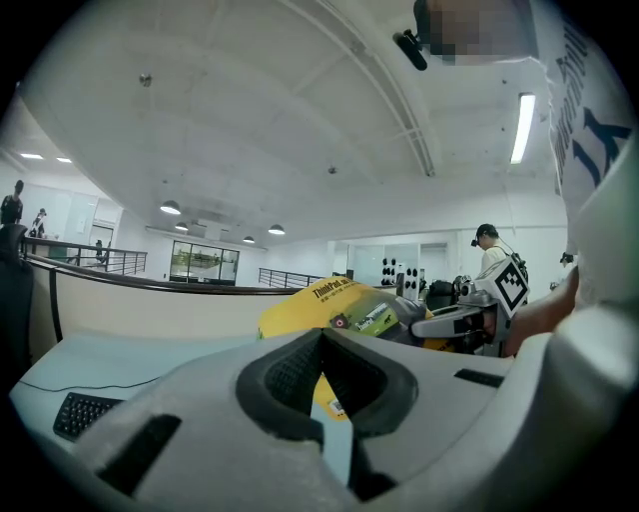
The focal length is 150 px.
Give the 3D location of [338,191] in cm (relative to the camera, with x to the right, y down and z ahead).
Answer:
(64.7, -190.9, 443.4)

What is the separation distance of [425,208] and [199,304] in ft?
12.348

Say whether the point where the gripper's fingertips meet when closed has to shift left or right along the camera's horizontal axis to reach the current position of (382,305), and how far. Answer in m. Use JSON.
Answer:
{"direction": "right", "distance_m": 0.092}

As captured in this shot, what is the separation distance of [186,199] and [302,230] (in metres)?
4.586

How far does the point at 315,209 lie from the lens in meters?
5.077

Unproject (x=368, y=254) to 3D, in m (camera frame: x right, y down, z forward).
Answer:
(1.959, 0.054, 5.614)

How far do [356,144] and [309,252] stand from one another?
391.6 centimetres

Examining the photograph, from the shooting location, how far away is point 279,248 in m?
6.696

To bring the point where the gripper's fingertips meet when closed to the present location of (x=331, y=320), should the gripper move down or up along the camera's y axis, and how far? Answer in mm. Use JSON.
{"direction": "down", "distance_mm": 49}

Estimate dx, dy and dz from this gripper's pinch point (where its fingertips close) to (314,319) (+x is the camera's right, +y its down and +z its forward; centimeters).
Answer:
(-1.4, 5.0, 11.2)

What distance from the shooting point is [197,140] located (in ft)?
7.369

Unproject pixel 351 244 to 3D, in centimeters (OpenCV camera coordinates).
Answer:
(133.5, -34.0, 582.6)

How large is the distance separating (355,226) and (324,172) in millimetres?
1628

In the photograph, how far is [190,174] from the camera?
323.9 centimetres

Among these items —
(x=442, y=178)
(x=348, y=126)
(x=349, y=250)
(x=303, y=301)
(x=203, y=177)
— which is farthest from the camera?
(x=349, y=250)

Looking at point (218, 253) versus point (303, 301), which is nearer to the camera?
point (303, 301)

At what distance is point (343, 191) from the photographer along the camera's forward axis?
430.9cm

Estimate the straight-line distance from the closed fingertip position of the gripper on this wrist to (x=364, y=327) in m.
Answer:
0.123

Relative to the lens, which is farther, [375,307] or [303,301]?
[303,301]

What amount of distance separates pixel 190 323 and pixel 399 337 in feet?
2.884

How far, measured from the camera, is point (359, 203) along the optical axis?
12.812 feet

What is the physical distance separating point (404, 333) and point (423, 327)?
0.029 m

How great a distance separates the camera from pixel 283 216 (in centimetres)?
612.3

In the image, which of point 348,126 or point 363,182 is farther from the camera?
point 363,182

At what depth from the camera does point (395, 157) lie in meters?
2.665

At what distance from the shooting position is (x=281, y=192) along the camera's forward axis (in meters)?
4.534

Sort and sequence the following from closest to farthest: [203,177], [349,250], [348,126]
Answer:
[348,126]
[203,177]
[349,250]
